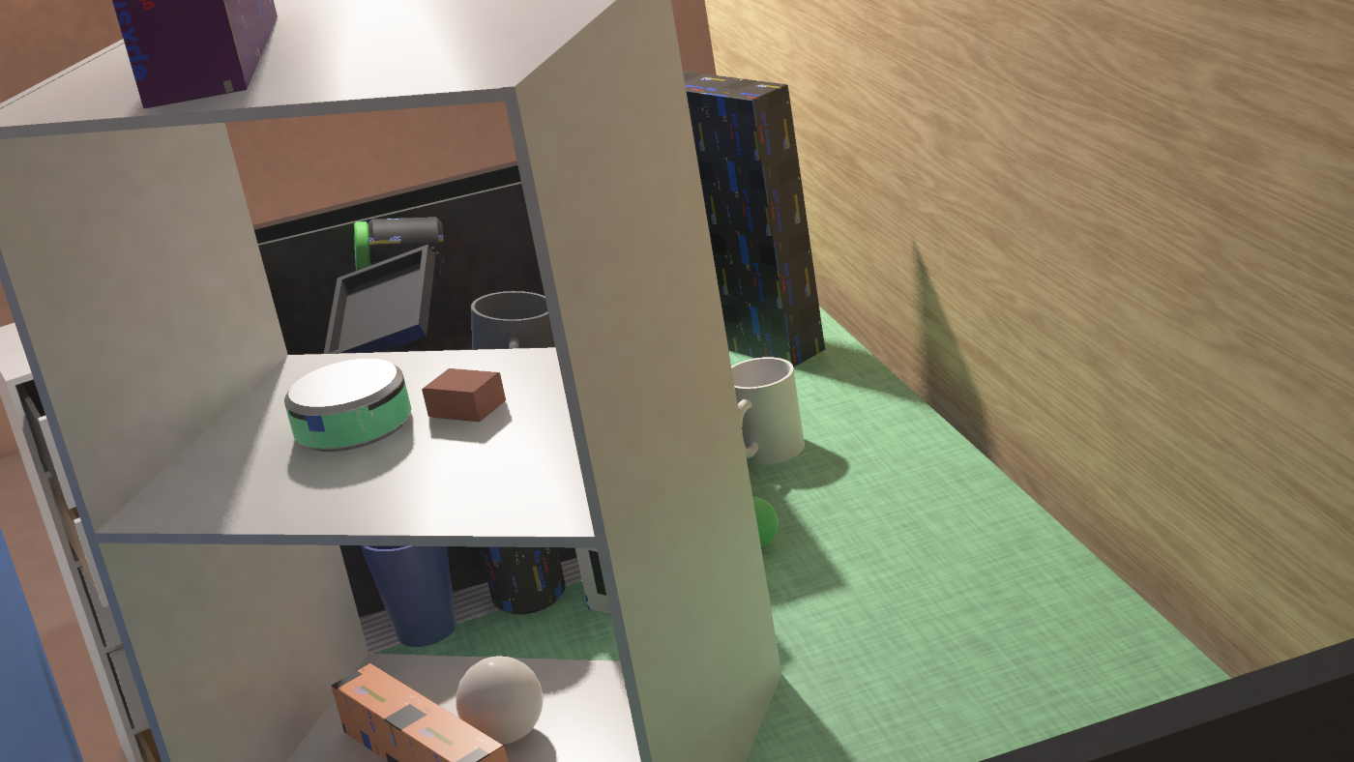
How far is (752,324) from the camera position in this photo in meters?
2.023

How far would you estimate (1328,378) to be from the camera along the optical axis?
1207mm

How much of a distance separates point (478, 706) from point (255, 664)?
0.576ft

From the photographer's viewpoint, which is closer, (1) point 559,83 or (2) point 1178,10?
(1) point 559,83

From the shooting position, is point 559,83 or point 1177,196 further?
point 1177,196

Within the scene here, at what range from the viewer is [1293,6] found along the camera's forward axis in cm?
113.4

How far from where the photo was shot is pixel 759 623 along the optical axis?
1427mm

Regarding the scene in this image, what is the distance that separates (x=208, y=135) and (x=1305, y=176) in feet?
2.525

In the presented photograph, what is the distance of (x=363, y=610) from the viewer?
166.9 cm

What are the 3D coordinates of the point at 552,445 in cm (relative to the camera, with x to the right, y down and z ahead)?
(-8.3, 4.3, 125.5)

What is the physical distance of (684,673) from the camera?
1258mm

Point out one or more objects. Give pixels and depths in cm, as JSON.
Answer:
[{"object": "jar", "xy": [397, 240], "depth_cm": 208.9}, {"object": "tray", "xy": [382, 305], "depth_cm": 201.6}]

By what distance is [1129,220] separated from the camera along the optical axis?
1.417 metres

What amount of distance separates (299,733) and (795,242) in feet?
2.520

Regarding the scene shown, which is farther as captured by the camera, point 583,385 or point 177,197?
point 177,197

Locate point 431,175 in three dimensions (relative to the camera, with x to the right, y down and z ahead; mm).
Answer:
(-631, -529, 4827)

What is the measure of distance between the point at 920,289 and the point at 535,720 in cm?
68.9

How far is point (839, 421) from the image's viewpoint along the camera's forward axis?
187.1cm
